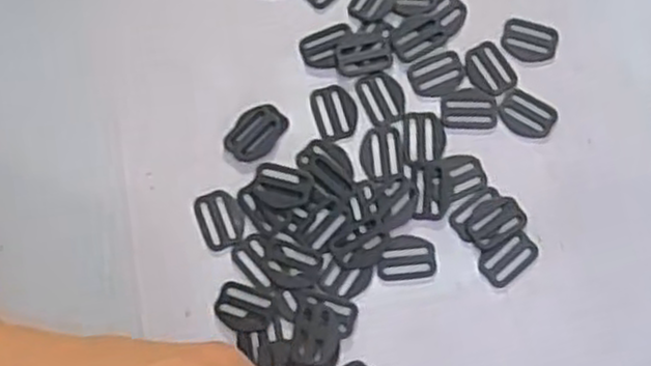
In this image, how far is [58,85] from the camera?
1.537 ft

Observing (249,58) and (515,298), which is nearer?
(515,298)

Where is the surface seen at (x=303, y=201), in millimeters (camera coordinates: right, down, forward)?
(-12, 10, 436)

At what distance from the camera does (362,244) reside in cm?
42.9

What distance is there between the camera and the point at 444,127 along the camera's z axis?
0.45 m

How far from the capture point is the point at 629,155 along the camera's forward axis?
1.421ft

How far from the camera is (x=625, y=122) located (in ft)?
1.43

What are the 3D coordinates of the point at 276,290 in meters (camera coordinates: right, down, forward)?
(-0.026, 0.058, 0.427)

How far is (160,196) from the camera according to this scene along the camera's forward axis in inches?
17.62

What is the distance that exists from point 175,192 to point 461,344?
178 mm

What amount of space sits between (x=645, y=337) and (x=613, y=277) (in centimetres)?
3.6

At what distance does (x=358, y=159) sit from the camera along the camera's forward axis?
44.4cm

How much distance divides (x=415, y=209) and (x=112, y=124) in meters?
0.18

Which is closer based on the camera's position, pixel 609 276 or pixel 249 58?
pixel 609 276

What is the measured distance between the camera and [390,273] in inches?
16.81

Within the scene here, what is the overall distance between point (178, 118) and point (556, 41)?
221mm

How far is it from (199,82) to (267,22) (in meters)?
0.05

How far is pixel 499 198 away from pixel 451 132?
0.05 metres

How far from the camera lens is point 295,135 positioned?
44.7 cm

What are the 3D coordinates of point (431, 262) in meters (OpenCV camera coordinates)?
(0.058, 0.044, 0.428)
